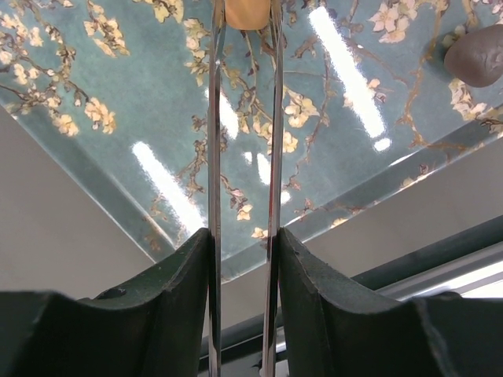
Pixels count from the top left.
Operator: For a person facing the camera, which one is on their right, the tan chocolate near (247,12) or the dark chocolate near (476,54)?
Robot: the tan chocolate
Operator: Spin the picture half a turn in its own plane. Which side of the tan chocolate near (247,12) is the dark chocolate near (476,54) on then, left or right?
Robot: left
